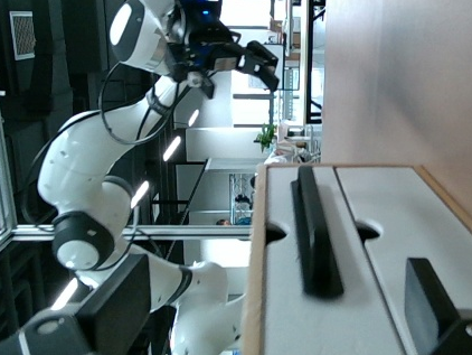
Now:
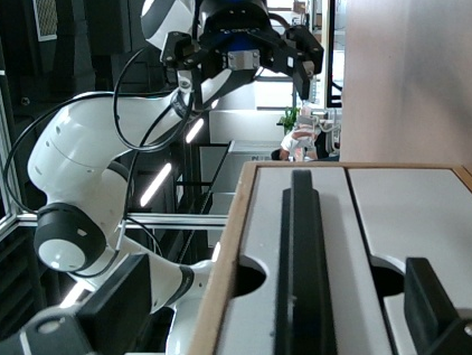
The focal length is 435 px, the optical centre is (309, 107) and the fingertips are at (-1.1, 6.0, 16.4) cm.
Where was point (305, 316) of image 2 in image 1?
[321, 239]
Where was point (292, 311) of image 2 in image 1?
[313, 237]
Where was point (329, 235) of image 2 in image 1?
[326, 209]
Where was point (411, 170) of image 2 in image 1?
[382, 168]
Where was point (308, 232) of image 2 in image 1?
[315, 203]
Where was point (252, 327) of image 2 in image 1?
[283, 261]
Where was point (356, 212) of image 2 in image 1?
[343, 195]
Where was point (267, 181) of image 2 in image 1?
[277, 177]
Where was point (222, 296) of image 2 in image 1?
[262, 242]
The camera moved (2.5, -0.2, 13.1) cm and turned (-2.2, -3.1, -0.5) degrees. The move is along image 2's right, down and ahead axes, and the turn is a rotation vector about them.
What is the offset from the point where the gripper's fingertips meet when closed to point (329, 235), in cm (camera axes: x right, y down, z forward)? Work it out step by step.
Same point in image 1: (326, 209)
Lens distortion: small
Without the rotation = (326, 209) rotated by (2.2, 3.1, 0.5) degrees = (349, 192)
Shift in y = 192 − 235 = -43 px
Pixels from centre = 192 − 107 = 85 px
Depth = (focal length × move down − pixels from centre × move ahead) ÷ shift = (435 × (-0.2) − 85 × 13.1) ÷ (-43) = (-87 − 1113.5) ÷ (-43) = -1200.5 ÷ (-43) = 27.9 cm
Right of the camera = (x − centre x) × depth ÷ focal length = (329 − 309) × 27.9 ÷ 435 = 1.3 cm
Down from the camera = (y − centre y) × depth ÷ focal length = (235 − 107) × 27.9 ÷ 435 = 8.2 cm
Offset = (right, down, depth) − fingertips = (1.3, 8.2, 27.9) − (-1.1, 6.0, 16.4) = (2.4, 2.2, 11.5) cm
Between the fingers? no
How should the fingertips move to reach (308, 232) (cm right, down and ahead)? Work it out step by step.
Same point in image 1: (315, 203)
Lens distortion: small
Without the rotation = (315, 203) rotated by (2.2, 3.1, 0.5) degrees = (338, 186)
Shift in y = 186 − 232 = -46 px
Pixels from centre = 186 − 107 = 79 px
Depth = (focal length × move down − pixels from centre × move ahead) ÷ shift = (435 × (-0.2) − 79 × 13.1) ÷ (-46) = (-87 − 1034.9) ÷ (-46) = -1121.9 ÷ (-46) = 24.4 cm
Right of the camera = (x − centre x) × depth ÷ focal length = (308 − 309) × 24.4 ÷ 435 = -0.1 cm
Down from the camera = (y − centre y) × depth ÷ focal length = (232 − 107) × 24.4 ÷ 435 = 7.0 cm
Offset = (right, down, depth) − fingertips = (-0.1, 7.0, 24.4) − (-1.1, 6.0, 16.4) = (1.0, 1.0, 8.0) cm
Between the fingers? no
